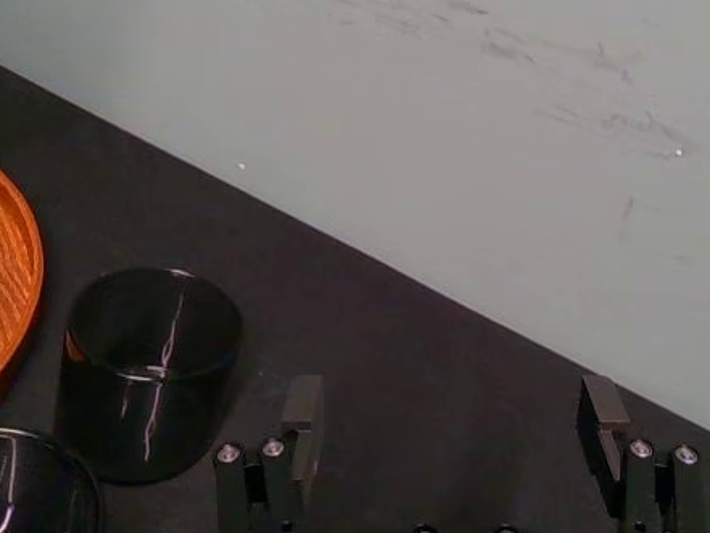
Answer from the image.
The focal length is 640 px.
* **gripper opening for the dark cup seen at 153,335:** 5.9 centimeters
